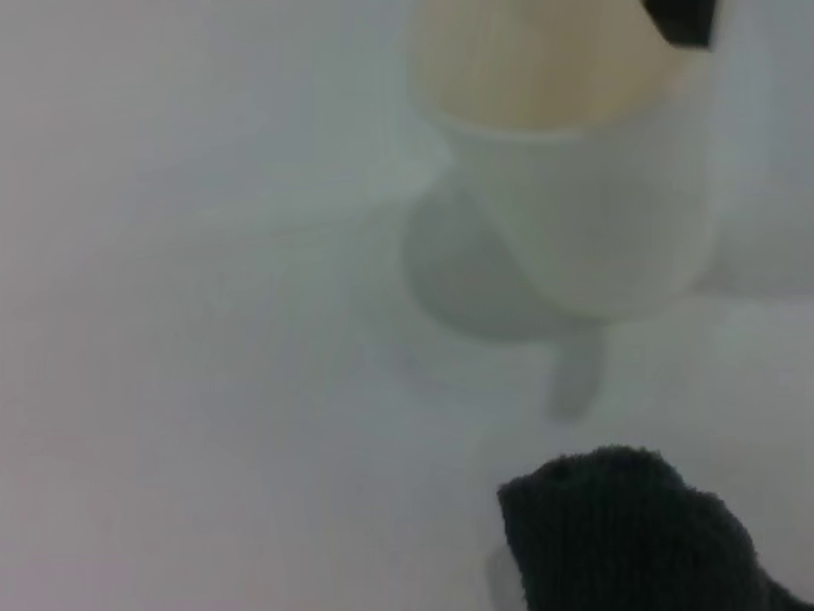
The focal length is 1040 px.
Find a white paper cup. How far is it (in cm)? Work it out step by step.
Position in the image: (579, 205)
Edges: (459, 167), (708, 63)
Size in pixels = √((708 − 459)² + (167 − 63)²) = 270 px
True size ≈ 5.4 cm
Depth = focal length × true size ÷ size in pixels = 1040 × 5.4 ÷ 270 = 20.8 cm
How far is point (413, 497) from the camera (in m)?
0.248
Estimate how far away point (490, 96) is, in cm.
23.6
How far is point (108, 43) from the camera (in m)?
0.379
